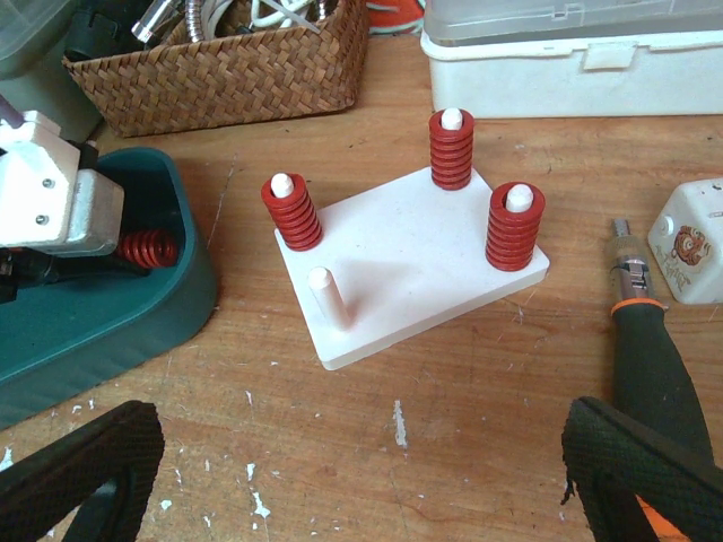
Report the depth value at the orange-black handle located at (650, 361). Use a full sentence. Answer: Along the camera's viewing axis, the orange-black handle located at (650, 361) is 225 mm out.
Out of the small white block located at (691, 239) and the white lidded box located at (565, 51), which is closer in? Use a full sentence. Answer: Of the small white block located at (691, 239) and the white lidded box located at (565, 51), the lower depth value goes to the small white block.
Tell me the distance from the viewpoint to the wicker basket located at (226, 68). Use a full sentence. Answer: The wicker basket located at (226, 68) is at a depth of 377 mm.
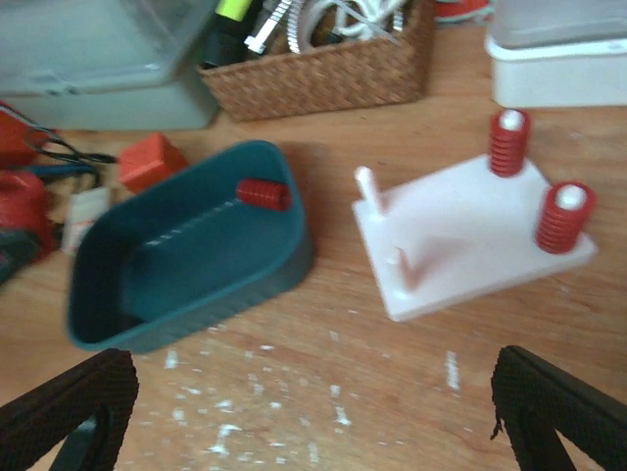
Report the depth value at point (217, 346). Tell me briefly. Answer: Along the camera's viewing axis, point (217, 346) is 355 mm out.
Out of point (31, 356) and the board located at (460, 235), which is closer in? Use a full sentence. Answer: Of point (31, 356) and the board located at (460, 235), the lower depth value goes to the board located at (460, 235).
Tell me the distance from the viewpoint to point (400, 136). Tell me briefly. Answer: Point (400, 136) is at a depth of 414 mm.
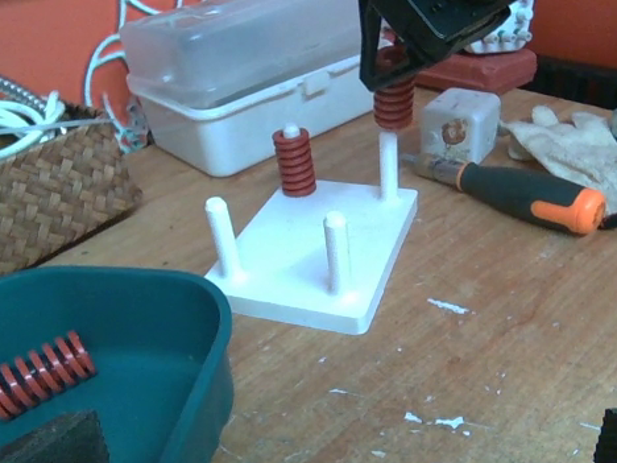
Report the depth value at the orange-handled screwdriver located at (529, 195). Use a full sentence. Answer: Along the camera's viewing axis, the orange-handled screwdriver located at (529, 195) is 384 mm out.
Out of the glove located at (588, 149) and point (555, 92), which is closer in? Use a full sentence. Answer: Of the glove located at (588, 149) and point (555, 92), the lower depth value goes to the glove located at (588, 149).
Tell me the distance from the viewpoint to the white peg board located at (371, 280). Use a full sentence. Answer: The white peg board located at (371, 280) is at a depth of 340 mm.
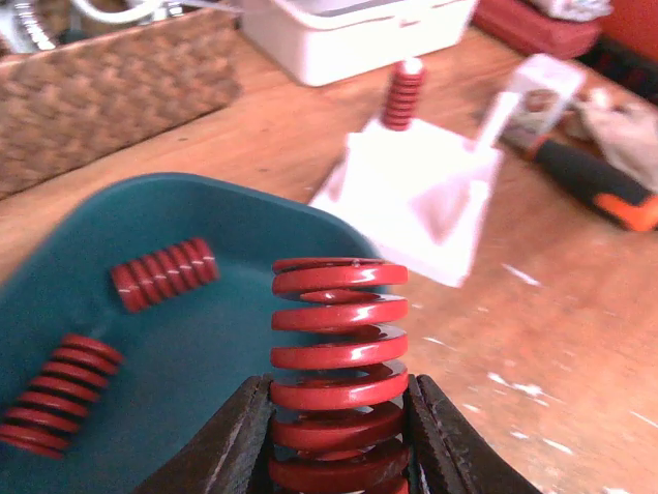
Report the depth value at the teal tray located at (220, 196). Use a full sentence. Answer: Along the camera's viewing axis, the teal tray located at (220, 196) is 229 mm out.
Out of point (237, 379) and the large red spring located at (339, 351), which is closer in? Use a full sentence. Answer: Of point (237, 379) and the large red spring located at (339, 351), the lower depth value goes to the large red spring located at (339, 351).
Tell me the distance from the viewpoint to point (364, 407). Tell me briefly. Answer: Point (364, 407) is at a depth of 76 mm.
